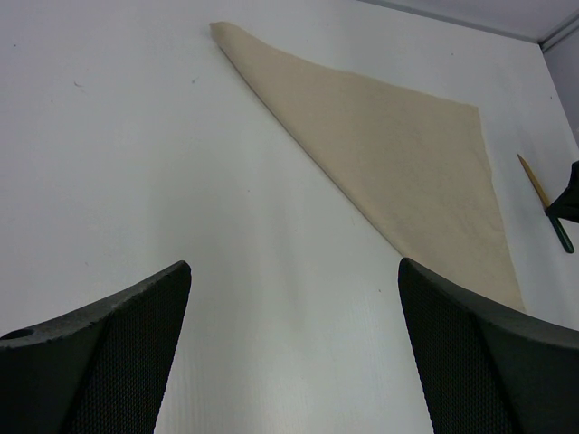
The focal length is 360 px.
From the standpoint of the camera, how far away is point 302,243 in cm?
44.1

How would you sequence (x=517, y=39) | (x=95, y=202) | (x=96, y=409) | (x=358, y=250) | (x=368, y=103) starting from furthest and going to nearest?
(x=517, y=39) > (x=368, y=103) > (x=358, y=250) > (x=95, y=202) > (x=96, y=409)

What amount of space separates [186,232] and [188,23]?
0.296 metres

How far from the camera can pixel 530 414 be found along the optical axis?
2.62 inches

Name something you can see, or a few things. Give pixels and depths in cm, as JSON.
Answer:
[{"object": "napkin", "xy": [389, 163], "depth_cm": 52.9}]

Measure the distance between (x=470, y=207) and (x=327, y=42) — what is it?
35.0cm

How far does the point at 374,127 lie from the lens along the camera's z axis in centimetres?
54.1

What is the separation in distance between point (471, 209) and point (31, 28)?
2.097ft

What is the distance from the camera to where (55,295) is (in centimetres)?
33.3

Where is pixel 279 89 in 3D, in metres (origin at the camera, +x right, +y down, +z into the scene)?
(-0.022, -0.182, 0.497)

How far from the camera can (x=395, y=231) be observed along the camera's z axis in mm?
495

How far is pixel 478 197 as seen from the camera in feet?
1.897

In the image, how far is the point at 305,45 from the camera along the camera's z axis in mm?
542

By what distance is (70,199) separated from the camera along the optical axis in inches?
14.24

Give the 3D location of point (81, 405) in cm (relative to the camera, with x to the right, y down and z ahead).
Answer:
(-4.5, 4.0, 7.4)

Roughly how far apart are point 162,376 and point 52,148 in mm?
353

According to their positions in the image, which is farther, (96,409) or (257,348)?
(257,348)

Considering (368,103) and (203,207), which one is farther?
(368,103)
